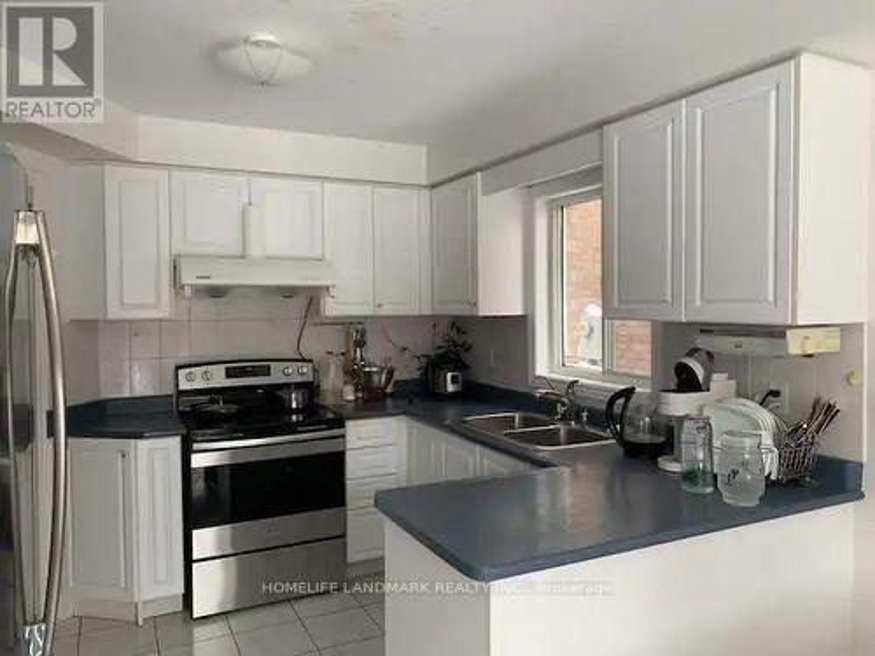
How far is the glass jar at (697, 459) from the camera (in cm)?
192.9
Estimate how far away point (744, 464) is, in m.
1.823
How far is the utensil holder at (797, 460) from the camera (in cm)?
193.3
